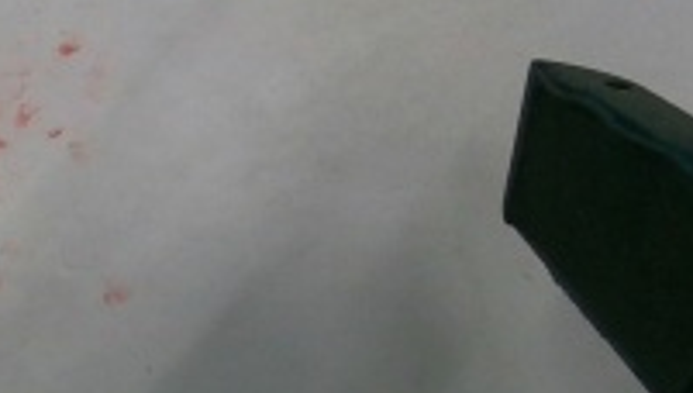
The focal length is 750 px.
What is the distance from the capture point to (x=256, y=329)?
126 millimetres

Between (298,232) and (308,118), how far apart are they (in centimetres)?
2.3

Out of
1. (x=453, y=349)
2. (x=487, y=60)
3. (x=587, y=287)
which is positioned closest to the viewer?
(x=587, y=287)

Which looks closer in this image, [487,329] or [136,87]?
[487,329]

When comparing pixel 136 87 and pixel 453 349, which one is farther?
pixel 136 87

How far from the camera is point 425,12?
0.485ft

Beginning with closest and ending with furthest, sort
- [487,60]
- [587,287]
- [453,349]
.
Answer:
[587,287]
[453,349]
[487,60]

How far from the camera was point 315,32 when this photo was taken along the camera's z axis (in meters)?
0.15

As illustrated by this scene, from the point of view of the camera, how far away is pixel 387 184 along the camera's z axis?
0.440 feet

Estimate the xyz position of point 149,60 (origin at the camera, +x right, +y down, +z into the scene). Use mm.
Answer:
(-41, -28, 151)

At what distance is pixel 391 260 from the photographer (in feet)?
0.42

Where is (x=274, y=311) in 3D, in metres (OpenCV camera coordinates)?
(-0.013, 0.019, 0.127)

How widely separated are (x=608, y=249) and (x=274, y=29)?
0.269ft

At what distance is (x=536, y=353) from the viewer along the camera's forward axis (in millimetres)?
121

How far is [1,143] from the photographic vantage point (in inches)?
5.75

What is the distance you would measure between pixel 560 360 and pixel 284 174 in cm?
5.3

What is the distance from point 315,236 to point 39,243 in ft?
0.17

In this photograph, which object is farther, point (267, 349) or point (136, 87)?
point (136, 87)

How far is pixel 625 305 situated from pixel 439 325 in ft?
0.12

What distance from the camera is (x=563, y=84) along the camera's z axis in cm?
9.8

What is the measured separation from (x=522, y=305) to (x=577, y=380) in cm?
1.3

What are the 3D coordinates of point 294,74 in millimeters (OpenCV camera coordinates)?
(-10, -24, 145)

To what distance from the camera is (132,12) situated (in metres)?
0.16
